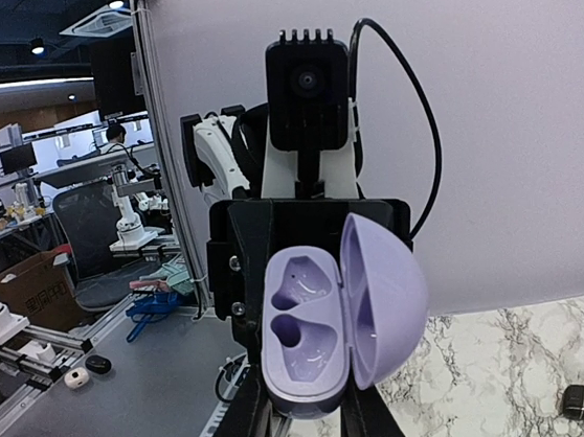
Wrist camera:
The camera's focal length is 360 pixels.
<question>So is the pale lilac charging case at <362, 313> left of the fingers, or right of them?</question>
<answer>Confirmed: right.</answer>
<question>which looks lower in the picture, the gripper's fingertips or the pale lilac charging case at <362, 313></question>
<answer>In the picture, the gripper's fingertips appear lower than the pale lilac charging case at <362, 313>.</answer>
